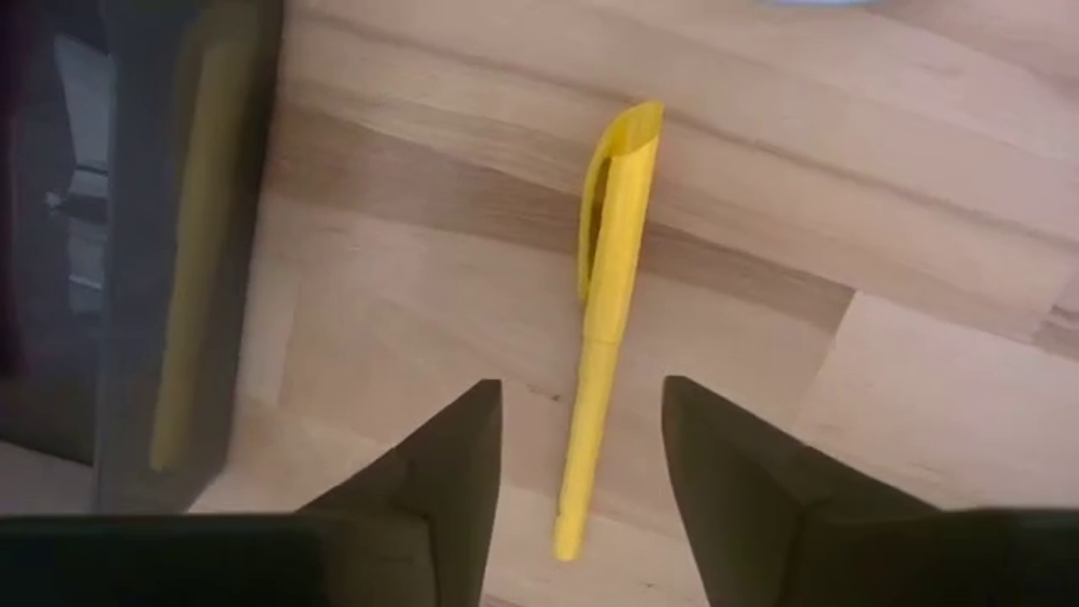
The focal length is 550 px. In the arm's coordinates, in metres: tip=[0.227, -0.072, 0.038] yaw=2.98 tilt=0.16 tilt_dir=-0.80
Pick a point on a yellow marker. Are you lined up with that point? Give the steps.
Yellow marker: at (607, 321)
Where the gripper would land: (593, 331)
Error right in the picture: about 0.004 m
Error up in the picture: about 0.004 m
Picture right, in the arm's axes = (cos(yaw), sin(yaw)) = (cos(2.98), sin(2.98)) = (-0.987, 0.161)
Picture up, in the arm's axes = (-sin(yaw), cos(yaw)) = (-0.161, -0.987)
Move = error right * picture right + error up * picture up = 0.004 * (-0.987, 0.161) + 0.004 * (-0.161, -0.987) = (-0.005, -0.003) m
New position = tip + move = (0.227, -0.072) + (-0.005, -0.003) = (0.222, -0.075) m
Distance to move = sqrt((-0.005)^2 + (-0.003)^2) = 0.006 m
Lined up (within 0.02 m)? 0.006 < 0.02, so yes
